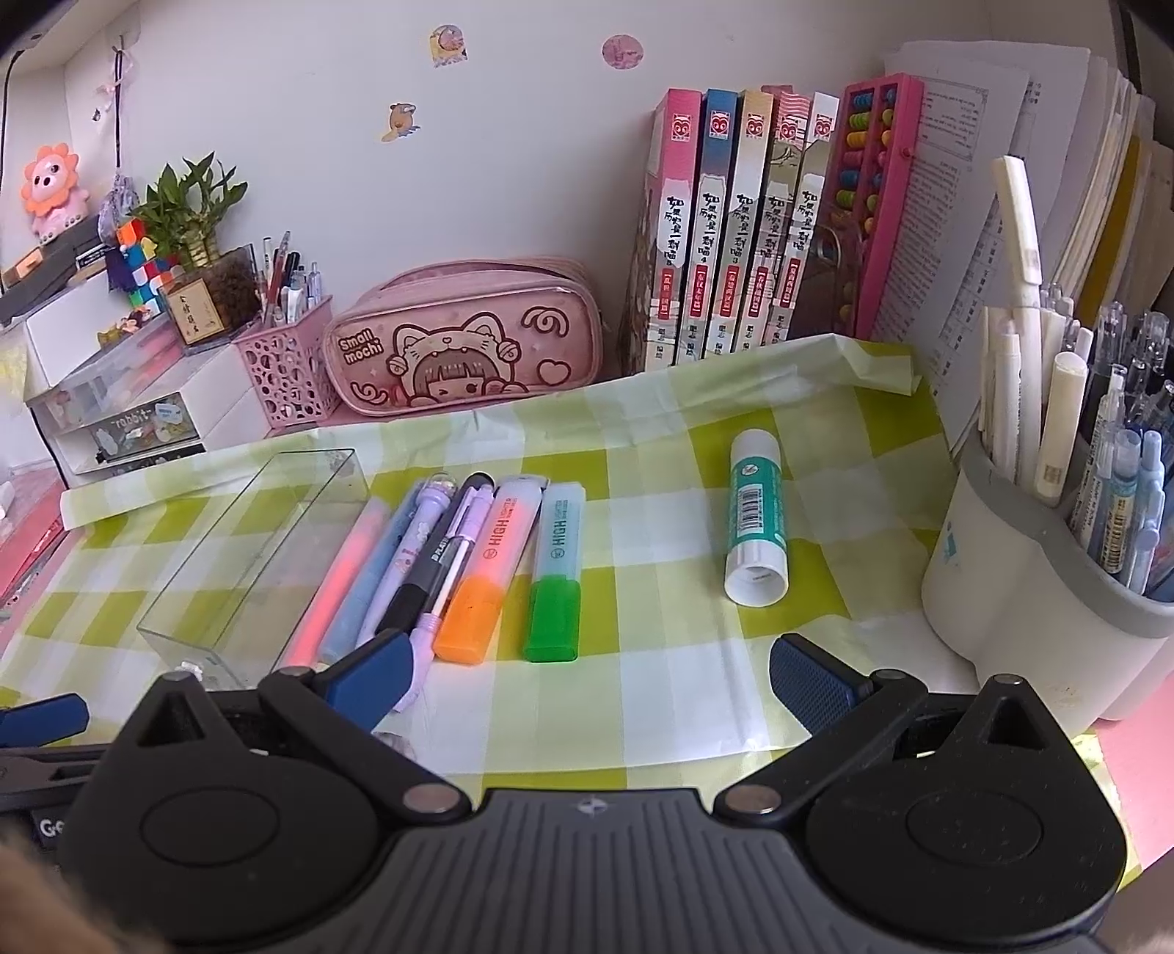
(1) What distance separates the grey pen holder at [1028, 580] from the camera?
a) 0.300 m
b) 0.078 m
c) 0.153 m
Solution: c
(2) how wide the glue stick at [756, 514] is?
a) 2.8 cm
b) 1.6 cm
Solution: a
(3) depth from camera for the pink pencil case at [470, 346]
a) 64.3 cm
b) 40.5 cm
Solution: b
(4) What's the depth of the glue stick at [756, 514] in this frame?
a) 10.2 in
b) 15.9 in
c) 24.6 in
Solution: a
